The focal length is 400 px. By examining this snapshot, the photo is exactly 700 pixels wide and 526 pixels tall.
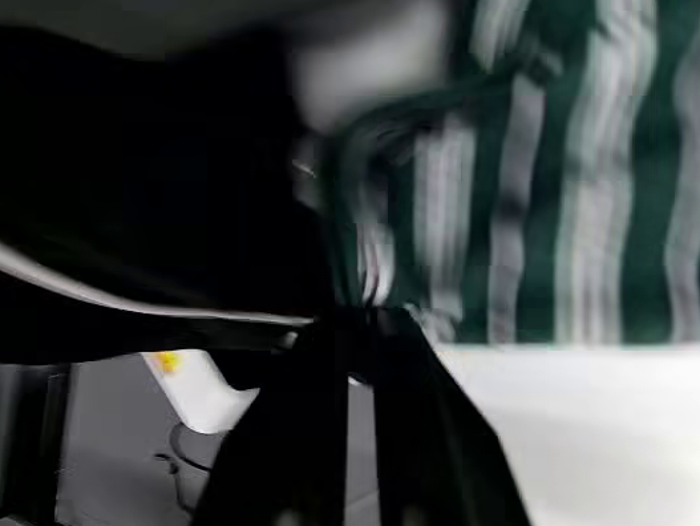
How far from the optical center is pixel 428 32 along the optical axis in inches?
6.50

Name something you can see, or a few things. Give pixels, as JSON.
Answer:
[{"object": "hem", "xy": [391, 259]}]

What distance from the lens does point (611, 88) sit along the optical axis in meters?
0.153

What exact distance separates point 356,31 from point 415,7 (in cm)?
2.5

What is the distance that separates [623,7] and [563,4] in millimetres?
23

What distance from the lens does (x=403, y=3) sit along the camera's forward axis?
16.3cm

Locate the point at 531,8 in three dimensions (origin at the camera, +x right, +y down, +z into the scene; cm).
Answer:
(6.9, -9.6, 15.1)

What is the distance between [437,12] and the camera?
16.2 cm

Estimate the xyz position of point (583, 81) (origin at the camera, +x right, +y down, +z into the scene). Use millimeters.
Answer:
(92, -71, 155)

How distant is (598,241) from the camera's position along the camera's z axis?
154 mm

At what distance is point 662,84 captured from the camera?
0.490 ft

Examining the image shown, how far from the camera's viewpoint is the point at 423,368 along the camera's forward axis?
0.071 m

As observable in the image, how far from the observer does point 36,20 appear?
0.512 ft
